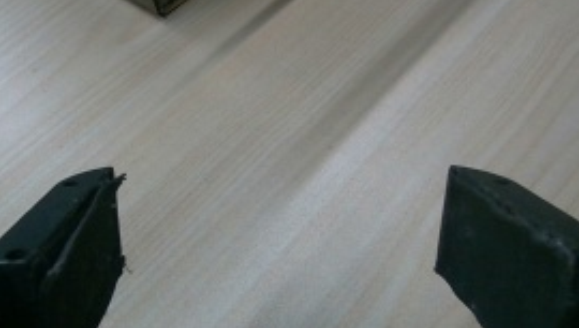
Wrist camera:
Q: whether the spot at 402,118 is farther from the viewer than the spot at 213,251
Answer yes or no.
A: yes
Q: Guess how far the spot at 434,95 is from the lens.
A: 190 mm
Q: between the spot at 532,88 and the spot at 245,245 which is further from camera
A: the spot at 532,88
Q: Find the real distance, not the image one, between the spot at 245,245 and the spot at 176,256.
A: 24 mm
